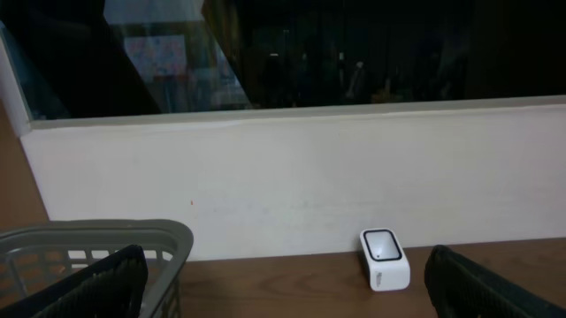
What size is the white container along its longest edge? Answer in a sentence. -> In the real world, the longest dimension of the white container is about 5.4 inches.
How far does the white container lie from the point of view of this shot? Answer in a sentence. -> From the look of it, the white container is 24.9 inches from the camera.
